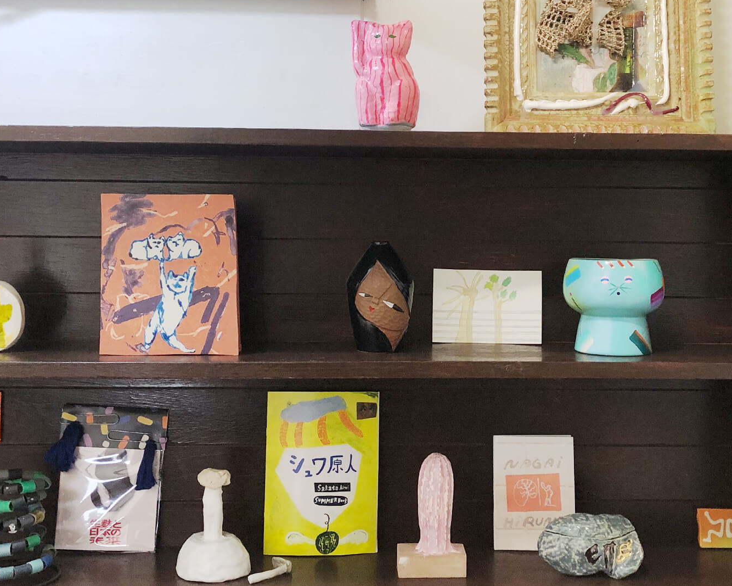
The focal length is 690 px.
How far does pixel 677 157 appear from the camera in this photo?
1.31m

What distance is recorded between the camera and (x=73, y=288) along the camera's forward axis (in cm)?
131

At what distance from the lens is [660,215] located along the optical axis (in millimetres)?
1379

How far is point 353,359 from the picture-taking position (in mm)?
1116

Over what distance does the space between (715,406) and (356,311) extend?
0.76 meters

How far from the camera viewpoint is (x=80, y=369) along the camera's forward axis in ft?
3.46

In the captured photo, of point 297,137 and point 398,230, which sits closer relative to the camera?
point 297,137

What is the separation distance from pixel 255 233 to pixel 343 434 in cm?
42

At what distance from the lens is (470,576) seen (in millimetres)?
1202

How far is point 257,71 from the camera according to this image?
1.34 metres

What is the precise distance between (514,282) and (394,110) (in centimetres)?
43

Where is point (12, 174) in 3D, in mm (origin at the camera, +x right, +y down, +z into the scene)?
(-674, -226, 1300)

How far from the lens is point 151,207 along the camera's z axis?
1.22 metres

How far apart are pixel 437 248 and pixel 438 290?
0.08 meters

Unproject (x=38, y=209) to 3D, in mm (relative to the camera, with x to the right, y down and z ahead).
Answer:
(-627, -159, 1305)

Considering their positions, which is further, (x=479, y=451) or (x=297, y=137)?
(x=479, y=451)

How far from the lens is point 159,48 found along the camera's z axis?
133 cm

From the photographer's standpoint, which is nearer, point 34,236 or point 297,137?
point 297,137

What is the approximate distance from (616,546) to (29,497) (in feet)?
3.30

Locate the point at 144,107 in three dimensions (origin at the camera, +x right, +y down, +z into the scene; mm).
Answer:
(-429, -358, 1328)

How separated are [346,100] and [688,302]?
78 centimetres
